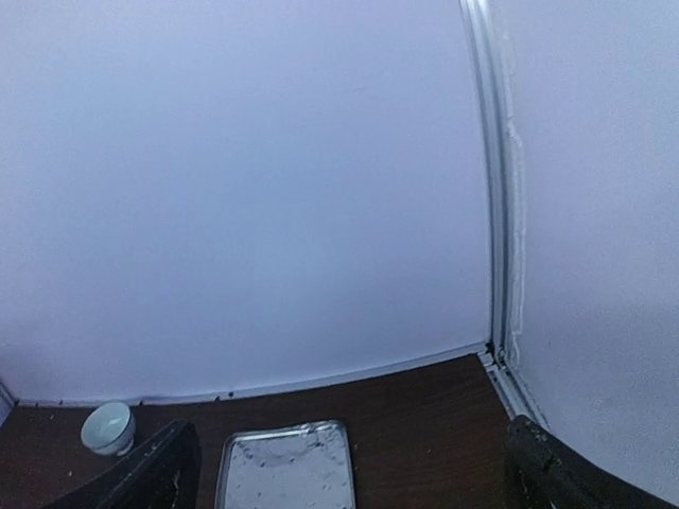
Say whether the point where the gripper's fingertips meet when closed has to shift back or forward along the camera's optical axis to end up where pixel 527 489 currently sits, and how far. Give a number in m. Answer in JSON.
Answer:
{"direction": "back", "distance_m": 0.017}

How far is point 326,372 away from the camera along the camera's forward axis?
0.599m

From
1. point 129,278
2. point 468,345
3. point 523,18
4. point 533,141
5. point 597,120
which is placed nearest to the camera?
point 597,120

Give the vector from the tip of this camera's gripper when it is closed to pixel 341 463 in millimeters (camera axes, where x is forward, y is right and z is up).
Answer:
(330, -7, -226)

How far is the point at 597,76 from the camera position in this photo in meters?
0.229

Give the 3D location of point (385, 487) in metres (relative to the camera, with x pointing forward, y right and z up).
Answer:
(0.382, 0.051, -0.294)

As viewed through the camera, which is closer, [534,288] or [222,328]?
[534,288]

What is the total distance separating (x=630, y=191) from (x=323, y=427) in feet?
1.571

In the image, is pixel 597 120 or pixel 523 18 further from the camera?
pixel 523 18

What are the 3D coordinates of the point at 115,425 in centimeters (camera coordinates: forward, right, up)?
(50.0, -41.0, -30.9)

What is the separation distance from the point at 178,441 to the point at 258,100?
41.6 centimetres

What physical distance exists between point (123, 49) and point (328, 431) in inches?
23.83

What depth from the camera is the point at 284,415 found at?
52.6 cm

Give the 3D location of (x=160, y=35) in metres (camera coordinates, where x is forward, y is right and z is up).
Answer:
(0.365, -0.238, 0.280)

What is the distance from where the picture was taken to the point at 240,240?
1.606 feet

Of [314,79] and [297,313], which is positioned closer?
[314,79]

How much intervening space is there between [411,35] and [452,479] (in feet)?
1.822

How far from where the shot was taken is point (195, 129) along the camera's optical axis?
1.388 ft

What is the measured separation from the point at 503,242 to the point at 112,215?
584 millimetres

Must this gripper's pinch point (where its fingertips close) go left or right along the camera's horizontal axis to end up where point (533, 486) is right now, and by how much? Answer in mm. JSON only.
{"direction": "right", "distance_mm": 49}

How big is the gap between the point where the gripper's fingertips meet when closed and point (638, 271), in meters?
0.288

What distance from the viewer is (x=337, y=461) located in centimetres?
42.6

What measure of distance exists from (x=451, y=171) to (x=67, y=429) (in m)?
0.865

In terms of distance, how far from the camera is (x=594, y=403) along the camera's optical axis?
315mm

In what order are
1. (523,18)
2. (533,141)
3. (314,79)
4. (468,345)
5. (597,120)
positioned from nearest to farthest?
(597,120)
(523,18)
(533,141)
(314,79)
(468,345)

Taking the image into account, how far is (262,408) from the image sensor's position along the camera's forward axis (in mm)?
545

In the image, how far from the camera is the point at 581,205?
1.011ft
